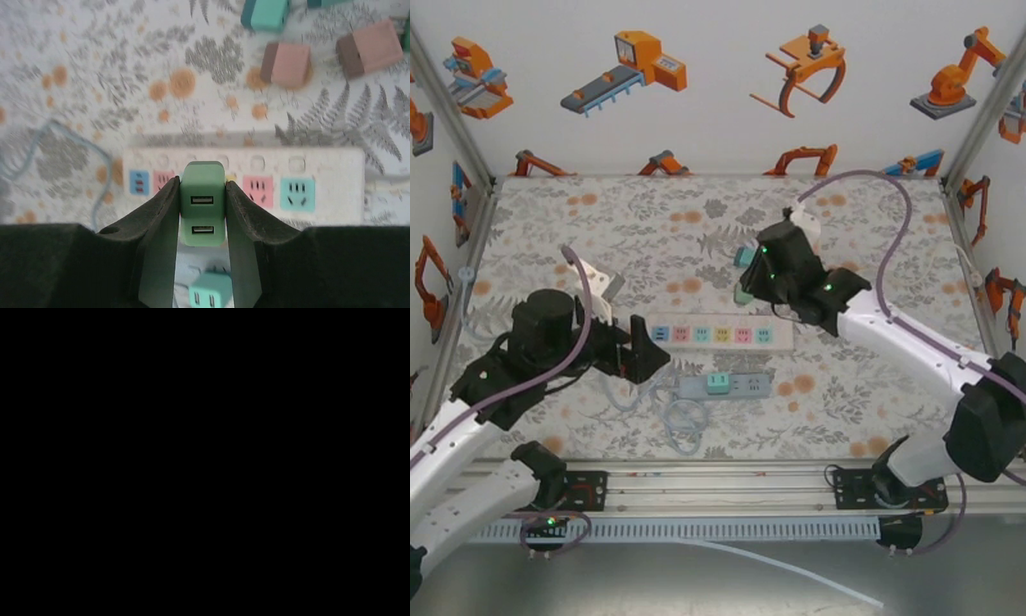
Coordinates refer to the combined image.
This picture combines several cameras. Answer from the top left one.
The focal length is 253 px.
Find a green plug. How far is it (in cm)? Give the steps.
Pixel: (203, 208)
Edges: (202, 161), (202, 246)
Size in the image = 246 - 161 = 85 px
Actual size ~ 5.0 cm
Depth = focal length * actual size / size in the image = 253 * 5.0 / 85 = 14.9 cm
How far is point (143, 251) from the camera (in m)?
0.058
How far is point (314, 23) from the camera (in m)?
0.272
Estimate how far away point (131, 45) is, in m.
0.382
